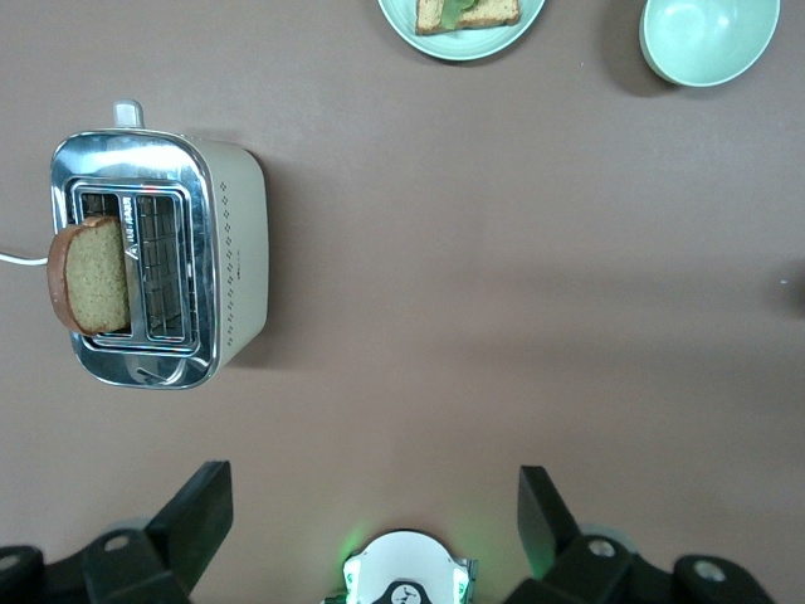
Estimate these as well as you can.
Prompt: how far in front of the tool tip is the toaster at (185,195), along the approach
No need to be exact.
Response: The toaster at (185,195) is 29 cm ahead.

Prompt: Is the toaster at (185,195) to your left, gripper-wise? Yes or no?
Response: yes

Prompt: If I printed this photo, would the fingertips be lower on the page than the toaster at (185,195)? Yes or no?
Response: Yes.

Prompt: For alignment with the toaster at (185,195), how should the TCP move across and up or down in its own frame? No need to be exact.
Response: It's 19 cm to the left and 14 cm up.

